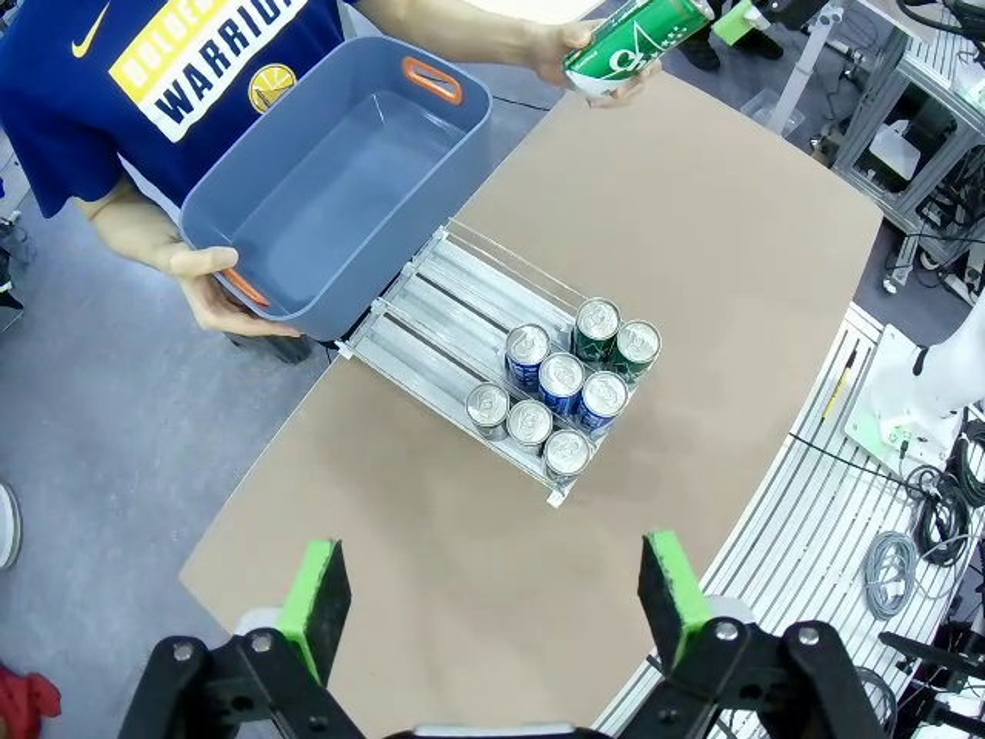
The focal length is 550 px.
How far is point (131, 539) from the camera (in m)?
1.60
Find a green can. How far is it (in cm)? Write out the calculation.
Position in the image: (637, 339)
Edge pixels: (618, 336), (651, 363)
Apparent size = sqrt((651 - 618)^2 + (363 - 336)^2) = 43 px
Physical size ≈ 4.9 cm
Distance = focal length * physical size / apparent size = 550 * 4.9 / 43 = 62.7 cm
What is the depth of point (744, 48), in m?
2.01
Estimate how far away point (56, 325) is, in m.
1.88
